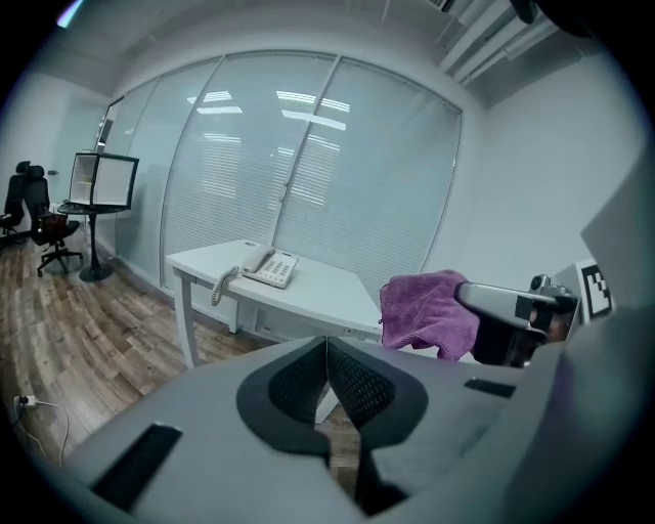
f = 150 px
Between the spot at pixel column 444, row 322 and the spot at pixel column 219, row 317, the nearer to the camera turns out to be the spot at pixel column 444, row 322.
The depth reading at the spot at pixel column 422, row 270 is 104.0 cm.
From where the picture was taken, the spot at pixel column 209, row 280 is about 41.6 cm away.
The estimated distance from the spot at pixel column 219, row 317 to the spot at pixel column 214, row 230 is 72.5 cm.
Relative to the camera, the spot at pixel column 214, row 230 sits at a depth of 98.6 cm.
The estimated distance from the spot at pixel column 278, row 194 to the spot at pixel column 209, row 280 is 71.7 cm.
